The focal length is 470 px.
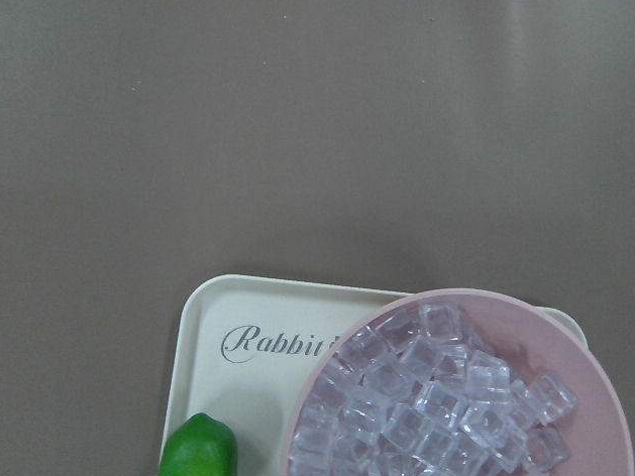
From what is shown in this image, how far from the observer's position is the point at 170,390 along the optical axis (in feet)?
1.10

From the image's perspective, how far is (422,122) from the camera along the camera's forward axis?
381 millimetres

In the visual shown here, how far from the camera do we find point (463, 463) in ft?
0.92

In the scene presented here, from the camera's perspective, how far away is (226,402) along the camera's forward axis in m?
0.33

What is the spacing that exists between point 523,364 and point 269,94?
0.27 metres

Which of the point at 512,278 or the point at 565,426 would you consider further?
the point at 512,278

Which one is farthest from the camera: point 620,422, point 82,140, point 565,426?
point 82,140

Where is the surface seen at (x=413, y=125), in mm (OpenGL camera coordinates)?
(78, 91, -380)

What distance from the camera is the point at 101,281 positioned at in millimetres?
340

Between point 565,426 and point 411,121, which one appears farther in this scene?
point 411,121

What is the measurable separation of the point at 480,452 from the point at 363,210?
18.4 cm

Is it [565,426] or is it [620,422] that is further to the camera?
[565,426]

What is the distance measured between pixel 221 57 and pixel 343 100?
102mm

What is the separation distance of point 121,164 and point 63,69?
0.09m

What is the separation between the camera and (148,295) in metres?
0.34

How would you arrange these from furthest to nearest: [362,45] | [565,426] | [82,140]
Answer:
[362,45] → [82,140] → [565,426]

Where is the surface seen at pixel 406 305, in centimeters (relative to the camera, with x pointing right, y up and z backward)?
(5.2, -3.9, -27.3)

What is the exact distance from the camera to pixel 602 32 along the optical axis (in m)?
0.41

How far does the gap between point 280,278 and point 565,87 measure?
29.1 centimetres

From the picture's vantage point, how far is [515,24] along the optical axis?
0.40 metres

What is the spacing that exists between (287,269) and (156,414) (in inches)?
5.41

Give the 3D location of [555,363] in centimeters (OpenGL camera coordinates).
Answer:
(14.5, -7.7, -28.4)

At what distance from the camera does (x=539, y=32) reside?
40.3cm
